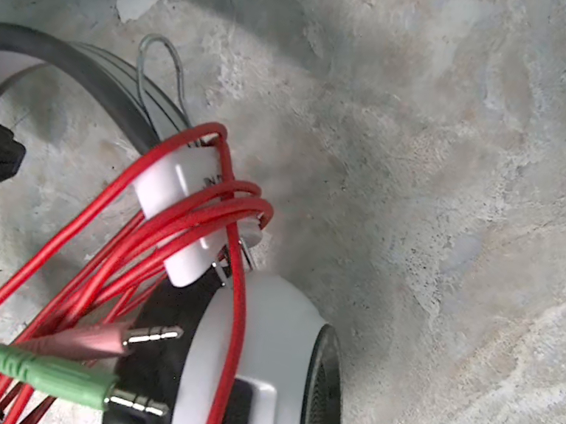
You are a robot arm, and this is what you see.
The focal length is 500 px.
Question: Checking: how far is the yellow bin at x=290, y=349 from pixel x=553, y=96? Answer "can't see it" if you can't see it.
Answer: can't see it

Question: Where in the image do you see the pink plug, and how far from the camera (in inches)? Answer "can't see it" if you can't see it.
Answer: x=96, y=342, 5.5 inches

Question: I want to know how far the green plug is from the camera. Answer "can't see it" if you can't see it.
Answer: roughly 5.4 inches

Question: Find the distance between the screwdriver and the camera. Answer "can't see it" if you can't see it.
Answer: can't see it

